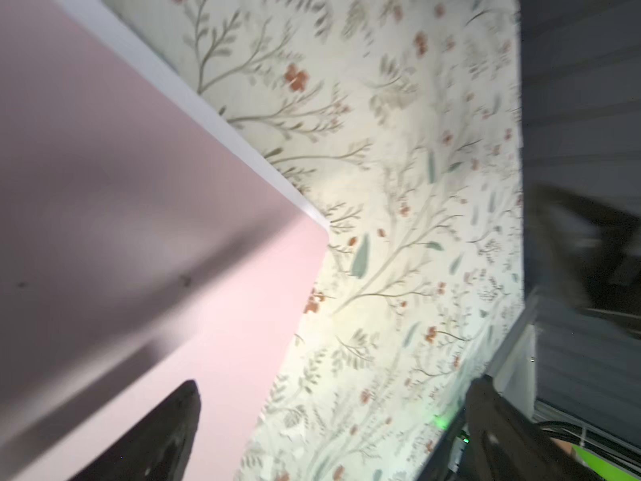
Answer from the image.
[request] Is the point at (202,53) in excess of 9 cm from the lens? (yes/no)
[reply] yes
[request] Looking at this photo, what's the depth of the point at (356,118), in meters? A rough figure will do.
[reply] About 0.18 m.
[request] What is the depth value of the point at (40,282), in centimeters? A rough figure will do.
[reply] I'd estimate 10 cm.
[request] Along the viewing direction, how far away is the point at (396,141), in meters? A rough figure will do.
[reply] Roughly 0.21 m from the viewpoint.
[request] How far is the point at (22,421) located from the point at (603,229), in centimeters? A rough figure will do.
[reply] Around 32 cm.
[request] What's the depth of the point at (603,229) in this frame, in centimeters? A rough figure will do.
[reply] About 17 cm.
